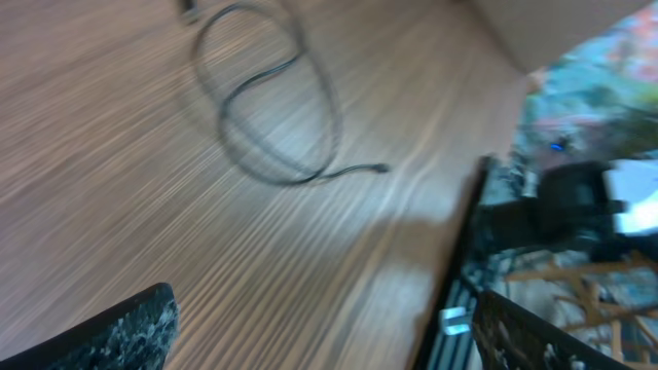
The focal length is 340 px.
> What's the length of the vector from the spot at pixel column 89, row 223 to the spot at pixel column 46, row 269?
(A) 36 mm (B) 18 mm (C) 9 mm
A
> Quick one: depth of the spot at pixel column 442, row 191?
(A) 216 mm (B) 461 mm (C) 983 mm
B
> I need to know which is nearer the camera, the spot at pixel column 585, row 88 or the spot at pixel column 89, row 223.
(A) the spot at pixel column 585, row 88 (B) the spot at pixel column 89, row 223
B
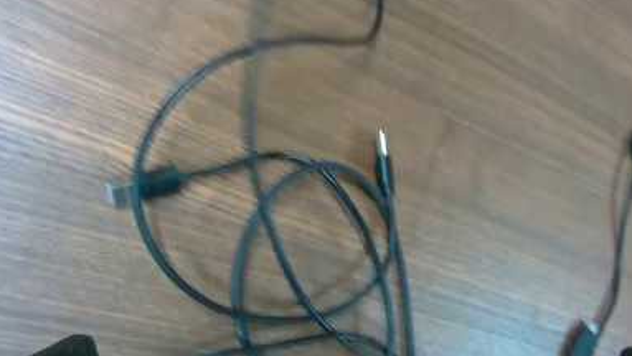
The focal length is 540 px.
> What's the length of the vector from the spot at pixel column 50, row 274 to the spot at pixel column 575, row 9?
(A) 552 mm (B) 805 mm (C) 379 mm
C
> Quick one: depth of the spot at pixel column 454, row 38?
(A) 189 mm (B) 333 mm
B
> I need to know which is nearer the camera, the spot at pixel column 403, row 66 or the spot at pixel column 56, row 221.
(A) the spot at pixel column 56, row 221 (B) the spot at pixel column 403, row 66
A
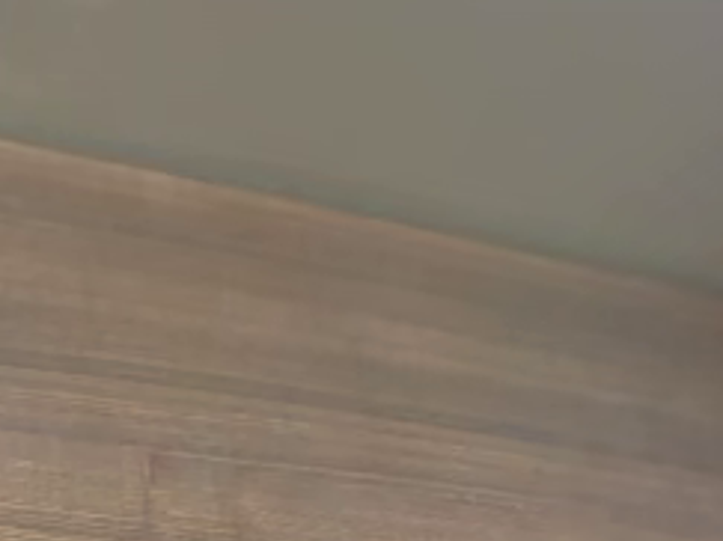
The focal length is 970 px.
> What's the length of the vector from the spot at pixel column 593, row 474 to the spot at pixel column 325, row 334?
(A) 207 mm (B) 147 mm
B
> Quick one: depth of the spot at pixel column 593, row 474?
(A) 264 mm (B) 495 mm
B
> I need to know which is nearer the camera, the spot at pixel column 177, row 173 or the spot at pixel column 126, row 465.
(A) the spot at pixel column 177, row 173 (B) the spot at pixel column 126, row 465
B
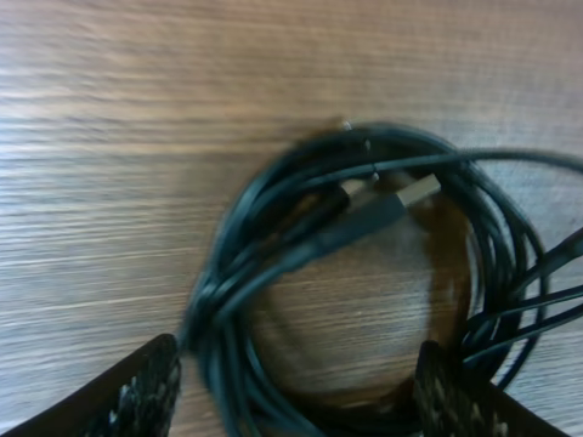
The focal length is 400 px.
> What's the length of the vector from the spot at pixel column 481, row 312 to the spot at pixel column 386, row 114?
(A) 53 mm (B) 138 mm (C) 86 mm (D) 221 mm
C
> Quick one: depth of the spot at pixel column 357, row 416?
(A) 41 mm (B) 78 mm (C) 22 mm (D) 149 mm
D
> I need to know which is nearer the camera, the spot at pixel column 567, row 287 or the spot at pixel column 267, row 35.
(A) the spot at pixel column 567, row 287 (B) the spot at pixel column 267, row 35
B
